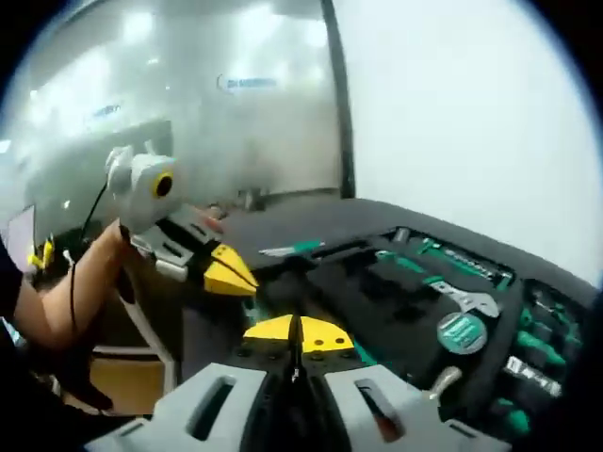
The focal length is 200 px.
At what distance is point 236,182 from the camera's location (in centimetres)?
74.7

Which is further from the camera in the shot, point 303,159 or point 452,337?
point 303,159

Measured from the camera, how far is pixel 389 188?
2.376 feet

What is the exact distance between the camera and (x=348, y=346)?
7.2cm

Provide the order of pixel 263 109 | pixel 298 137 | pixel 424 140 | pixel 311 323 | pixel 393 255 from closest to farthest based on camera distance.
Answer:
1. pixel 311 323
2. pixel 393 255
3. pixel 424 140
4. pixel 263 109
5. pixel 298 137

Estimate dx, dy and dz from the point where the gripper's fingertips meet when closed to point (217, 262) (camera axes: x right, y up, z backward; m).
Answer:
(-0.089, 0.020, -0.048)

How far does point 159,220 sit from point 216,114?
64.1 cm

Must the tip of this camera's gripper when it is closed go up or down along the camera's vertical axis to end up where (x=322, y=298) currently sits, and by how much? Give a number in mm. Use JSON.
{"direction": "down", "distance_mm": 23}

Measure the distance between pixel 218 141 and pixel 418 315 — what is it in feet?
2.575

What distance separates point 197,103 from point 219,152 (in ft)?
0.748

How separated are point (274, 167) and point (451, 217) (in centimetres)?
68.8

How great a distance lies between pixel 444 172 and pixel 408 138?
0.181 m

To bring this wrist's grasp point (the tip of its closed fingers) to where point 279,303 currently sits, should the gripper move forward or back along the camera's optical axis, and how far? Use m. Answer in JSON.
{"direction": "forward", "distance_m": 0.070}

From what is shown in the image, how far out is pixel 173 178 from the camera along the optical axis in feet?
0.543

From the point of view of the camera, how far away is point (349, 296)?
0.200 metres

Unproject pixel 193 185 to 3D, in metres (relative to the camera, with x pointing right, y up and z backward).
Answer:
(-0.410, 0.156, -0.683)

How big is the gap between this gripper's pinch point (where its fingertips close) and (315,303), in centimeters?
7.1

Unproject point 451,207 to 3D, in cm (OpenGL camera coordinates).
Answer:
(47.2, 5.4, -48.5)

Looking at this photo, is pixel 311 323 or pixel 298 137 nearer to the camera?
pixel 311 323

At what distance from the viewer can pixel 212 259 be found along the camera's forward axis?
0.586ft

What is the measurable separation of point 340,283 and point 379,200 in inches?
25.98

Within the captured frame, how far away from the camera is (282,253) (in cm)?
37.5

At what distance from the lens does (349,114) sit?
0.806 metres

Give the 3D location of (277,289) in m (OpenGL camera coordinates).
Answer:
(-0.026, -0.075, -0.222)

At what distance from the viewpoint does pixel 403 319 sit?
0.154m

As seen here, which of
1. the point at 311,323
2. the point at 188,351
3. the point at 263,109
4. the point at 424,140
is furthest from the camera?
the point at 263,109

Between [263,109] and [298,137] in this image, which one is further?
[298,137]
